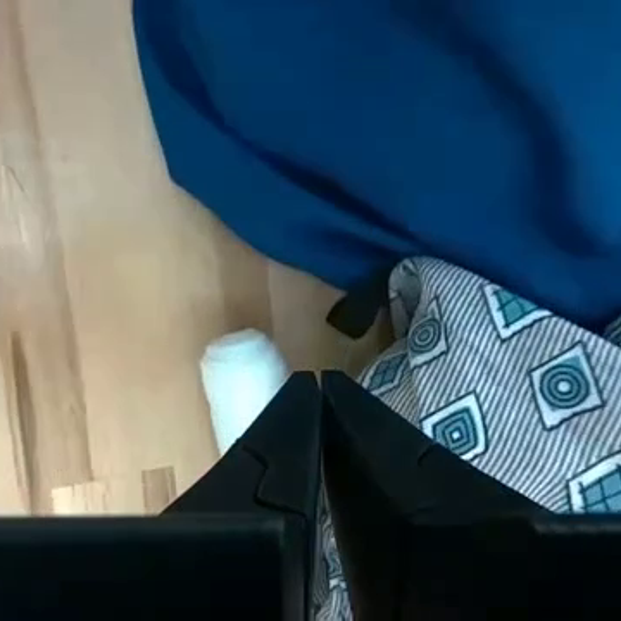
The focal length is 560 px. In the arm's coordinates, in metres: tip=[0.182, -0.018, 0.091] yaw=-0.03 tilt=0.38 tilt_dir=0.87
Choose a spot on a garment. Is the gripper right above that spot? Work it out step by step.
Garment: at (542, 140)
Going straight down, the gripper lands at: (244, 347)
Offset right in the image ≈ 0.077 m
Offset up in the image ≈ 0.063 m
Image right, in the arm's axes = (cos(yaw), sin(yaw)) = (cos(-0.03), sin(-0.03)) = (1.000, -0.030)
Image up, in the arm's axes = (-sin(yaw), cos(yaw)) = (0.030, 1.000)
Move = offset right × image right + offset up × image up = 0.077 × (1.000, -0.030) + 0.063 × (0.030, 1.000) = (0.079, 0.061) m
Goal = tip + move = (0.182, -0.018) + (0.079, 0.061) = (0.261, 0.043) m
Distance to move = √(0.079² + 0.061²) = 0.100 m
Lined up (within 0.02 m)? 0.100 ≥ 0.02, so no
